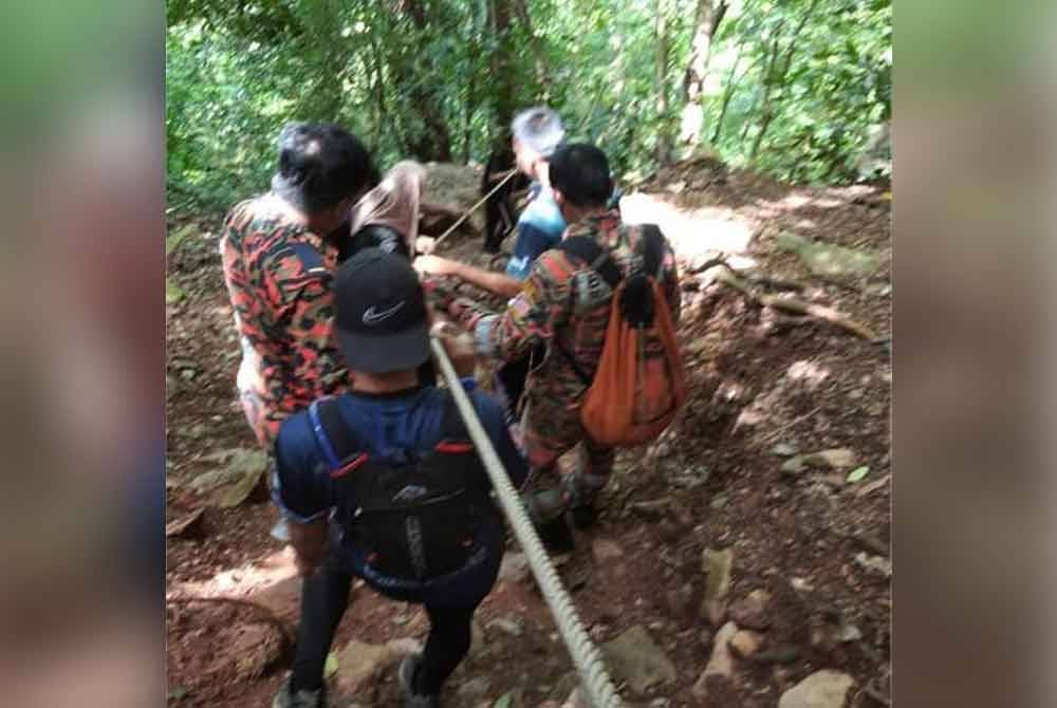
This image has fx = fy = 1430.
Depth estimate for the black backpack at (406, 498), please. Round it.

292 cm

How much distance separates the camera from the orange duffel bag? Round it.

321 cm

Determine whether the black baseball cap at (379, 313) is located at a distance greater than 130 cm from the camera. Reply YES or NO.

YES

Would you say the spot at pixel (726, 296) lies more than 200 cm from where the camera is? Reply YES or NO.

YES

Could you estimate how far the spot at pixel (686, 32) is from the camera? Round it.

322 cm

